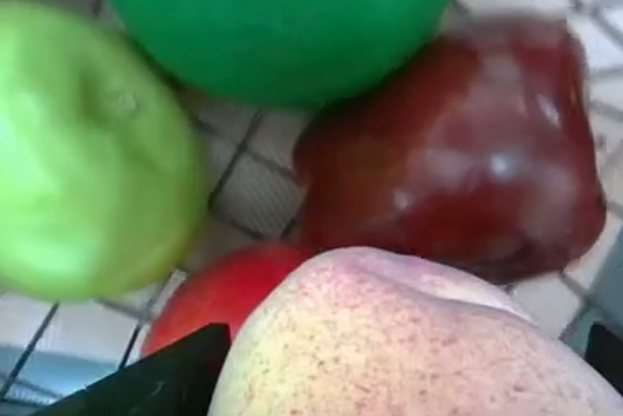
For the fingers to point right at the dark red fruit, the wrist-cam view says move up.
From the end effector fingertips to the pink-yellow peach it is 3.9 cm.
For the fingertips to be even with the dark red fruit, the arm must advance 3.4 cm.
